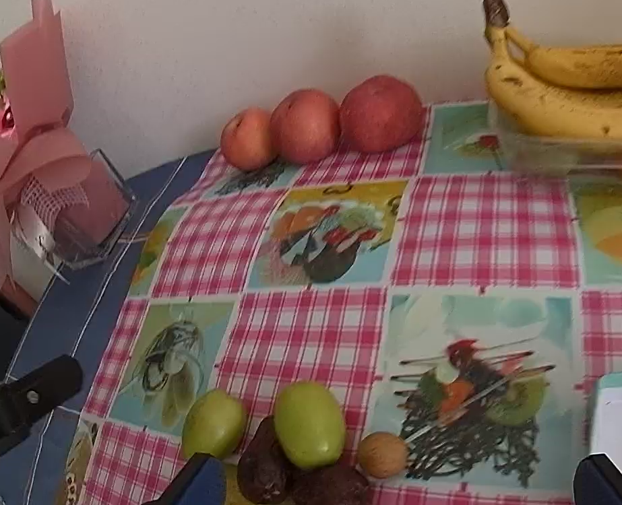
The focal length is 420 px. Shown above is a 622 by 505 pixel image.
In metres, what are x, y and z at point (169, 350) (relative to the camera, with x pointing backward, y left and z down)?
(-0.327, 0.121, 0.076)

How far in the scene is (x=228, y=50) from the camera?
44.6 cm

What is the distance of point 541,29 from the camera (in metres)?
0.307

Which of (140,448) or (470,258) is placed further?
(140,448)

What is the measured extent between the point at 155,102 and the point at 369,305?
45.2cm

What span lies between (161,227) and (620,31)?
1.660 feet

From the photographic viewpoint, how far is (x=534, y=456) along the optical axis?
0.163m

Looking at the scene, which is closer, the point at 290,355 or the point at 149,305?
the point at 290,355

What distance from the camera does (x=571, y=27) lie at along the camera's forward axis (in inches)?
11.44

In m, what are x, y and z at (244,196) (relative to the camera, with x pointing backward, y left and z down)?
(-0.413, 0.067, -0.058)

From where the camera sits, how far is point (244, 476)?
0.195m

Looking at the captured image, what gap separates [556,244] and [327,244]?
16.2 cm

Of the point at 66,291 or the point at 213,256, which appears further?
the point at 66,291

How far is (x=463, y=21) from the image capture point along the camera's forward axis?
0.338 metres

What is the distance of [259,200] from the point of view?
1.291 feet

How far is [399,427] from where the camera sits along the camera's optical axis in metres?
0.206

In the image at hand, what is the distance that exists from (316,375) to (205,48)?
1.340ft

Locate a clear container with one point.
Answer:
(615,156)
